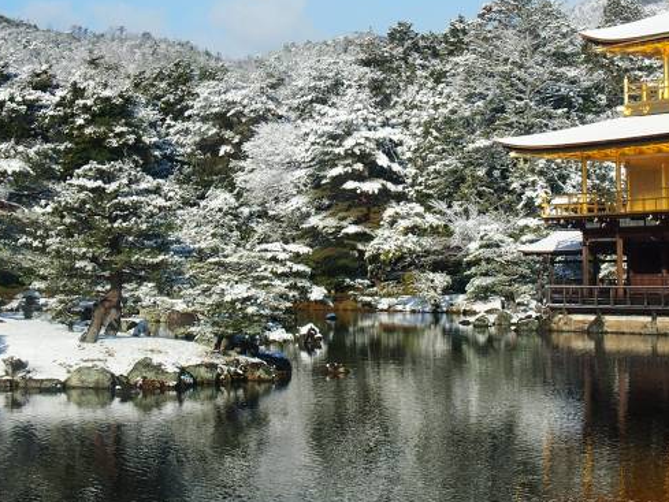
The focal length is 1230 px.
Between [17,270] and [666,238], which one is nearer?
[17,270]

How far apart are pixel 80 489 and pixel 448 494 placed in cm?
424

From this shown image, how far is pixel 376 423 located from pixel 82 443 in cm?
432

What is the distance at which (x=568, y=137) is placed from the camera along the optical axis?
1552 inches

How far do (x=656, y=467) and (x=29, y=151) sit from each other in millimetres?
18732

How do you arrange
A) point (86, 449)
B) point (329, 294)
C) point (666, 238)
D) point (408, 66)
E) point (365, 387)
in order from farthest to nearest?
1. point (408, 66)
2. point (329, 294)
3. point (666, 238)
4. point (365, 387)
5. point (86, 449)

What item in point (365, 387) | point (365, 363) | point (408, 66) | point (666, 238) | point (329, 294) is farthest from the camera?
point (408, 66)

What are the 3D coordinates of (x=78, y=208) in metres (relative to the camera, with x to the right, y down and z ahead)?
(-5.13, -0.87, 25.64)

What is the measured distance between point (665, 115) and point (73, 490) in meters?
28.8

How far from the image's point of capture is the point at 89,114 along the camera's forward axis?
41345mm

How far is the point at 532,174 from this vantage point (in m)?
49.0

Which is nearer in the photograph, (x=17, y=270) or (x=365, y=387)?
(x=365, y=387)

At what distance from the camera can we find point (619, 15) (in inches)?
2625

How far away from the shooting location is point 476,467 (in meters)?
15.0

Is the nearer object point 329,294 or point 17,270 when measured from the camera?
point 17,270

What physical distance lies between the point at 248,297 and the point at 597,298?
15.4 m

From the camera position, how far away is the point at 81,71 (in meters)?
51.9

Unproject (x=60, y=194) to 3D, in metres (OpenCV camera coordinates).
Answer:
(-5.72, -1.20, 26.79)

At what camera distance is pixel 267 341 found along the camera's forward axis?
101 feet

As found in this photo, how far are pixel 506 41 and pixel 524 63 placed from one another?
180 cm

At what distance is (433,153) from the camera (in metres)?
51.7

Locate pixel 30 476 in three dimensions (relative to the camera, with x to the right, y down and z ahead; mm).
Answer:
(-3582, 2673, 15341)

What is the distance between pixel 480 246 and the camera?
4420cm
